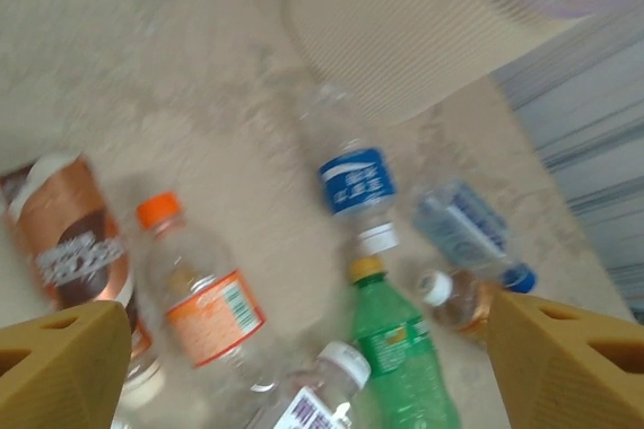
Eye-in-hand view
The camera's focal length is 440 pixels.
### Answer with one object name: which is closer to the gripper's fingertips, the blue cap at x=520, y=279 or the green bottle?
green bottle

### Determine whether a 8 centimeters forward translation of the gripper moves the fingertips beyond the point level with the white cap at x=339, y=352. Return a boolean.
False

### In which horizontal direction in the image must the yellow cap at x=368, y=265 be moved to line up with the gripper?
left

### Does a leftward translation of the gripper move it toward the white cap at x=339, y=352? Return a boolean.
False

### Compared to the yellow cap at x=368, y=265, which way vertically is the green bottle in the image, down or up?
down

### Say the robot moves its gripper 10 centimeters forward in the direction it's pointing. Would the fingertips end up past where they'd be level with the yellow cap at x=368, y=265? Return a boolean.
False

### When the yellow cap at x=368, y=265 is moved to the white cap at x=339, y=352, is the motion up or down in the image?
down

